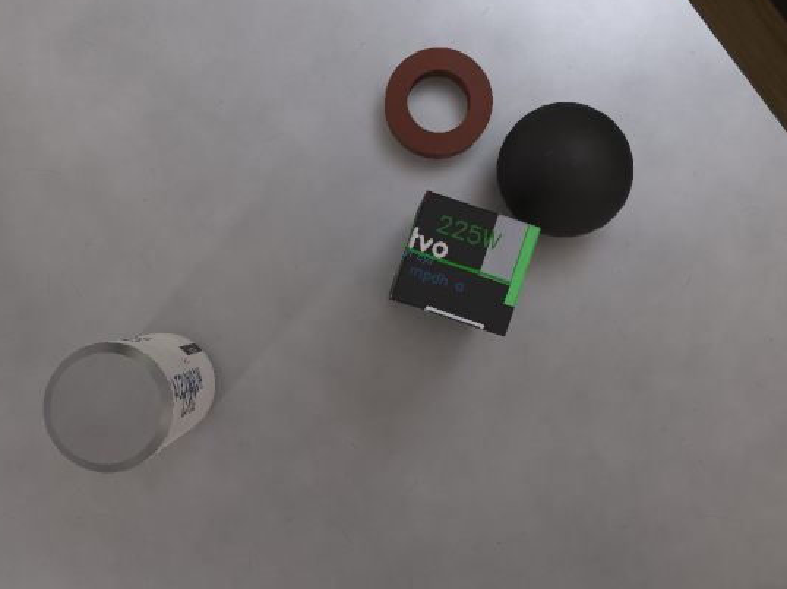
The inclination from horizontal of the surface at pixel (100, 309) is 0°.
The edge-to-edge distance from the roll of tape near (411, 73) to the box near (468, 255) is 30 mm.
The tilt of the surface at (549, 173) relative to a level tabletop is 23°.
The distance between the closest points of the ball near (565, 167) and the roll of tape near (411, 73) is 13 mm.
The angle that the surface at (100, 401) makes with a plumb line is 90°.
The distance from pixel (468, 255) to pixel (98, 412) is 162 mm.
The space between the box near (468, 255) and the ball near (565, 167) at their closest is 10 mm.
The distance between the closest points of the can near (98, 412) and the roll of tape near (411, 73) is 148 mm.
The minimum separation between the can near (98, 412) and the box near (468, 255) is 96 mm.
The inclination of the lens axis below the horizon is 89°.
